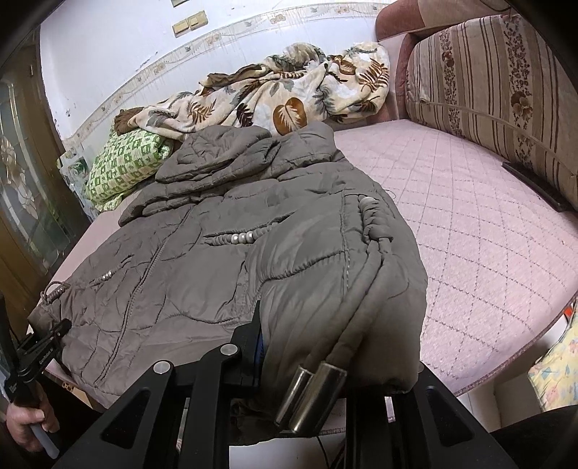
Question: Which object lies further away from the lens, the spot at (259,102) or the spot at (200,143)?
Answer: The spot at (259,102)

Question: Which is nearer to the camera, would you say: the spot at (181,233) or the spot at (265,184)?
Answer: The spot at (181,233)

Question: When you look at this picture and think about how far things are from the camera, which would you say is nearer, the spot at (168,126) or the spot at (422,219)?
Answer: The spot at (422,219)

